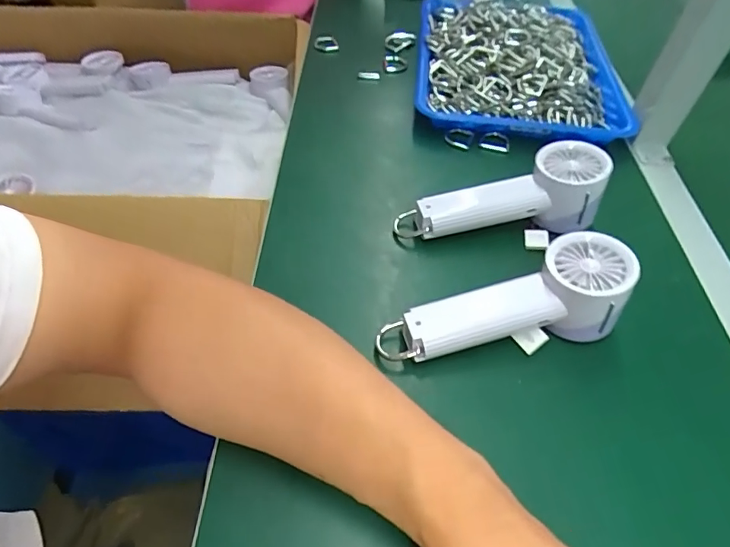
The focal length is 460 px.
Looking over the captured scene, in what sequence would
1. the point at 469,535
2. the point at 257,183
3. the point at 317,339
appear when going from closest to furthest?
the point at 469,535, the point at 317,339, the point at 257,183

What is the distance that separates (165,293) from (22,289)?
75 millimetres

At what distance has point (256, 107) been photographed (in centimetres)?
77.6

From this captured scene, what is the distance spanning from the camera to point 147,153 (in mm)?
654

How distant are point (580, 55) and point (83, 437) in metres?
0.733

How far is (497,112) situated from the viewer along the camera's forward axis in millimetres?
524

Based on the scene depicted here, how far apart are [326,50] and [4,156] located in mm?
466

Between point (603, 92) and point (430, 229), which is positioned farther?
point (603, 92)

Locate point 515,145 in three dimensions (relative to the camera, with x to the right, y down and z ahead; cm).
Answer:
(16.7, -14.2, 51.1)

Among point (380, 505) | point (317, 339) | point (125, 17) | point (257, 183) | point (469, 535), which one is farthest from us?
point (125, 17)

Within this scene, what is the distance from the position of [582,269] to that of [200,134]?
57.5cm

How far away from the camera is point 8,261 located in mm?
243

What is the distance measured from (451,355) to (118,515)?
1.080 ft

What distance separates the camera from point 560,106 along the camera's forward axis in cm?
52.6

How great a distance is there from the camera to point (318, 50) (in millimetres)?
651

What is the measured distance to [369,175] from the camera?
0.485 meters

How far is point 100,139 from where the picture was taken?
2.178ft

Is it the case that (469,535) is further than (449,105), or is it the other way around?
(449,105)

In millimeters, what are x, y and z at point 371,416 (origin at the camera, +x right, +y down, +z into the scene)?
(4, 77, 248)

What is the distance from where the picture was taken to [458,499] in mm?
223

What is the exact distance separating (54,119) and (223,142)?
0.856 feet

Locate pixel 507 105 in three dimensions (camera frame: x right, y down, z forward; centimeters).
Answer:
(16.5, -19.3, 53.0)
